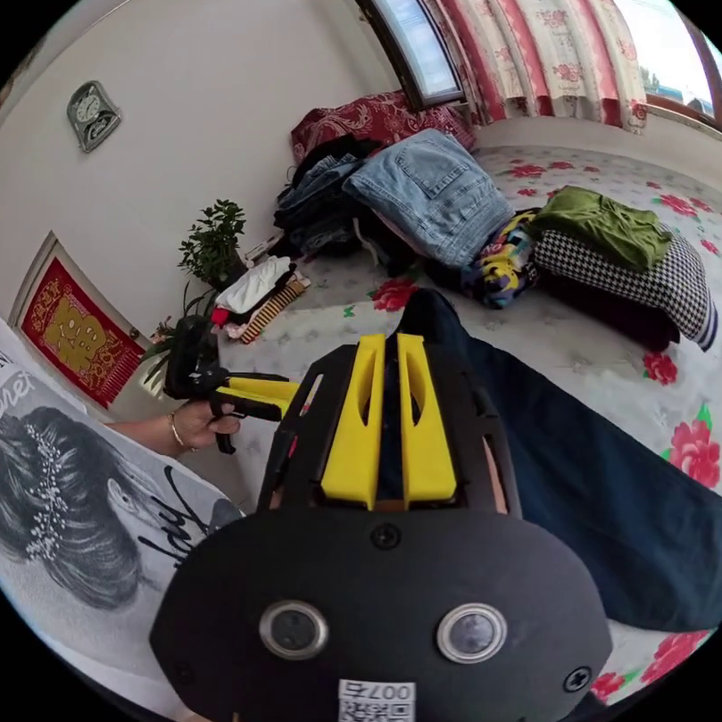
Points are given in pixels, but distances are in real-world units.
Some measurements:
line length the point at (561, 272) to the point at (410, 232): 36 cm
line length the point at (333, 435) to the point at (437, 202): 64 cm
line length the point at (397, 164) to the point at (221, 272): 102 cm
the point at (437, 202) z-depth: 53 cm
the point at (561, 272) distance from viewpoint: 39 cm
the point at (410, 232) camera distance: 56 cm
